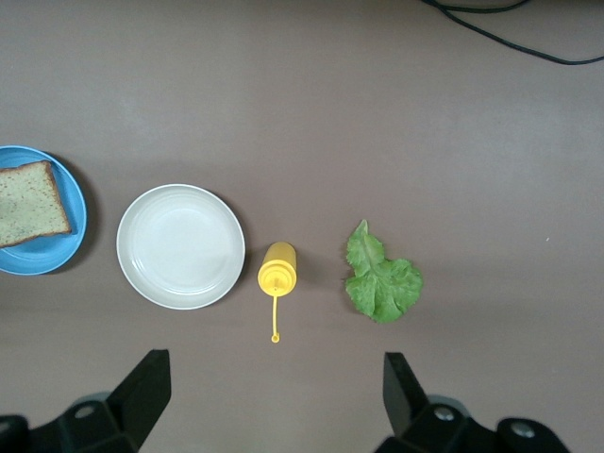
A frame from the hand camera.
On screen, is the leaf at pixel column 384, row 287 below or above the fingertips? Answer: above
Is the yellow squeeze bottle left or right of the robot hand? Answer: left
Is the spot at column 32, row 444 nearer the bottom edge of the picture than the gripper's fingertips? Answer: yes
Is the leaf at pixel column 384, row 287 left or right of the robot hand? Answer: right
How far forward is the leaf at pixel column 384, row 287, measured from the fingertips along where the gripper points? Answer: 417mm
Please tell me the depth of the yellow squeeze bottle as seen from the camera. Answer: 443mm
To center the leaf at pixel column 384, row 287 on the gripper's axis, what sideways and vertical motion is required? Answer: right 144mm, down 85mm
